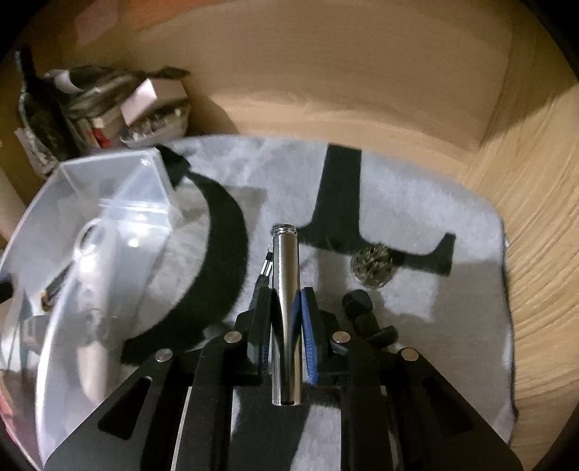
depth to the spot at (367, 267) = 15.0 centimetres
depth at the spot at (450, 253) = 16.8 centimetres
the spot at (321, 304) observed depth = 14.8 centimetres
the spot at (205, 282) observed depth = 15.8 centimetres
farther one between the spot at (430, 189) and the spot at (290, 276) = the spot at (430, 189)
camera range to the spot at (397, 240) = 17.8 centimetres
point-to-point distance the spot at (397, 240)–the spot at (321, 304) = 9.0 centimetres
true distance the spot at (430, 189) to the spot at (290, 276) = 19.0 centimetres
